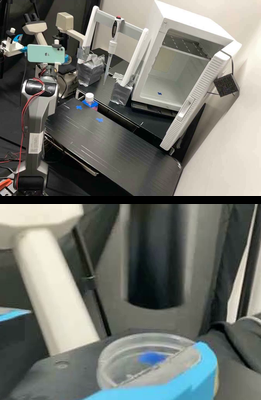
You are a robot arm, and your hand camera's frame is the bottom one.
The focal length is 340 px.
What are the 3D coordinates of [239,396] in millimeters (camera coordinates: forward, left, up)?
(265, -88, -76)

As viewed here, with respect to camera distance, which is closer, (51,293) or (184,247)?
(184,247)

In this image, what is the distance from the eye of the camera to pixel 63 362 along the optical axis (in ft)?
1.044

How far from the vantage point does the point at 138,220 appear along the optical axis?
0.213 meters

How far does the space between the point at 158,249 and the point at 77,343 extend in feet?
0.579

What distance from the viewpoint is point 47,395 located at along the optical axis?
0.901 ft

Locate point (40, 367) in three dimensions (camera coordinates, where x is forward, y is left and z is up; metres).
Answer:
(0.309, 0.080, -0.059)

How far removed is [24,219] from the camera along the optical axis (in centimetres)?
39.6

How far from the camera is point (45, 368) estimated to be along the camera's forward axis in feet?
1.011

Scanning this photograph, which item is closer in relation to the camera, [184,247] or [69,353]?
[184,247]

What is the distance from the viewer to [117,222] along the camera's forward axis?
1.015 metres

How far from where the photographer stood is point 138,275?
0.222 metres

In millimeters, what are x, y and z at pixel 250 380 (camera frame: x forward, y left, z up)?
(281, -103, -67)

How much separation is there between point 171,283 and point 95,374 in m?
0.126

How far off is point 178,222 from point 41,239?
23.3cm

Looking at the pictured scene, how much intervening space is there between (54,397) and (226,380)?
0.143 meters

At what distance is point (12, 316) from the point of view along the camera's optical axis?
0.904ft

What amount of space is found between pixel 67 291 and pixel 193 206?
205 mm

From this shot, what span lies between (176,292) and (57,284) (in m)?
0.191

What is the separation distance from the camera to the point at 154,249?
0.702ft
